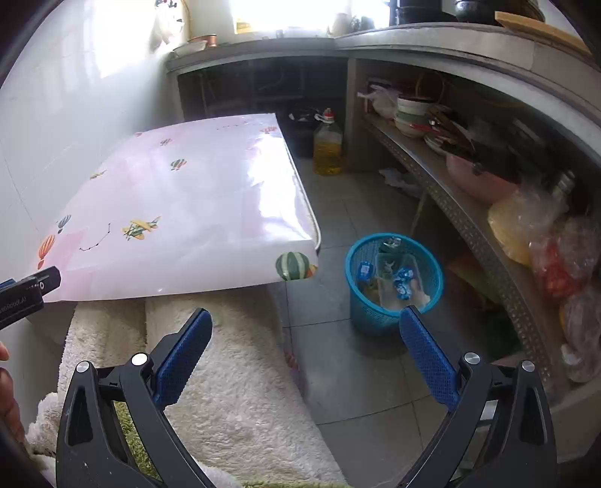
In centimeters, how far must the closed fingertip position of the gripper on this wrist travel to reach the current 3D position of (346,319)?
57.4

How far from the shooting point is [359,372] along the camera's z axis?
54.7cm

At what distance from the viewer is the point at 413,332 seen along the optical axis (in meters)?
0.09

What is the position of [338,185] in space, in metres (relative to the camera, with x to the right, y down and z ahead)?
(0.170, -0.333, 1.168)

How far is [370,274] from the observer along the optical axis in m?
0.53

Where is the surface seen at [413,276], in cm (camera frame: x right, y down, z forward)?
(27.3, 7.0, 53.4)

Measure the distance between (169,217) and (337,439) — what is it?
0.60 metres

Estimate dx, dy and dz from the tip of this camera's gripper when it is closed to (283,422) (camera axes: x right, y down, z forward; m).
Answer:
(-0.020, 0.111, 0.023)

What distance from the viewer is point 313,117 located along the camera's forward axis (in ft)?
3.99

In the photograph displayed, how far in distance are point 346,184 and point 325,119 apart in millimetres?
372

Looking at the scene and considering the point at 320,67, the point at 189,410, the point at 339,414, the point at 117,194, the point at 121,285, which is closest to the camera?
the point at 189,410

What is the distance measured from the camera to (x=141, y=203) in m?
0.29

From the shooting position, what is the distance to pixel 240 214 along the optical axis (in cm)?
26.1

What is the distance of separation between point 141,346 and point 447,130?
74.5cm

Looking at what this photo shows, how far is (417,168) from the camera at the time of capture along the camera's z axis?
2.062 feet

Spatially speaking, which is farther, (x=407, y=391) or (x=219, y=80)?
(x=219, y=80)

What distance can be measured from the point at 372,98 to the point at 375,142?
1.003ft

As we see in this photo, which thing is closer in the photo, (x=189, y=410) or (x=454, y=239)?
(x=189, y=410)

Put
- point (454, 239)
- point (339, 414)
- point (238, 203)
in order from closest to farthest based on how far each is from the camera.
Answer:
1. point (238, 203)
2. point (339, 414)
3. point (454, 239)

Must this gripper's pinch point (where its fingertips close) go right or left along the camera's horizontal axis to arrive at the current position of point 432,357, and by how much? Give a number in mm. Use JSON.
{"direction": "right", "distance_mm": 48}

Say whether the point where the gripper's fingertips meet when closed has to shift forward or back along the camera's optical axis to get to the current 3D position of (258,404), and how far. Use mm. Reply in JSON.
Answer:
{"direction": "forward", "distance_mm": 24}

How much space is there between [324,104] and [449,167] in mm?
1223

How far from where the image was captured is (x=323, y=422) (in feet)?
1.49

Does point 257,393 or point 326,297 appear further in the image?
point 326,297

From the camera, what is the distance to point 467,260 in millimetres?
619

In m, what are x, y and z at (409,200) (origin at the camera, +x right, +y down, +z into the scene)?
(0.539, -0.249, 1.085)

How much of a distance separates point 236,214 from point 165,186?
179mm
